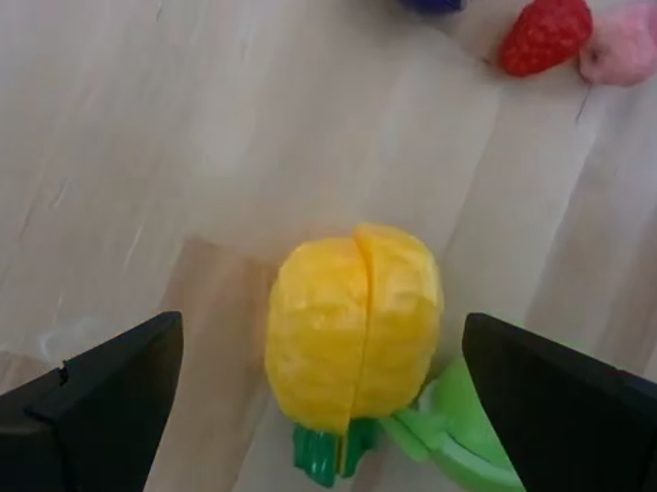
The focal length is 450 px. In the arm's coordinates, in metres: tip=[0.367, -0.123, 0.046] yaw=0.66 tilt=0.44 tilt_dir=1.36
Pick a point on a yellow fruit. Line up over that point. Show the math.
Yellow fruit: at (356, 304)
Going straight down, the gripper lands at: (306, 320)
Offset right in the image ≈ 0.013 m
Offset up in the image ≈ 0.005 m
Image right, in the arm's axes = (cos(yaw), sin(yaw)) = (cos(0.66), sin(0.66)) = (0.790, 0.613)
Image up, in the arm's axes = (-sin(yaw), cos(yaw)) = (-0.613, 0.790)
Move = offset right * image right + offset up * image up = 0.013 * (0.790, 0.613) + 0.005 * (-0.613, 0.790) = (0.007, 0.012) m
Target = tip + move = (0.367, -0.123) + (0.007, 0.012) = (0.374, -0.111) m
Distance to move = sqrt(0.007^2 + 0.012^2) = 0.014 m
Lined up before the move (within 0.02 m)? 0.014 < 0.02, so yes
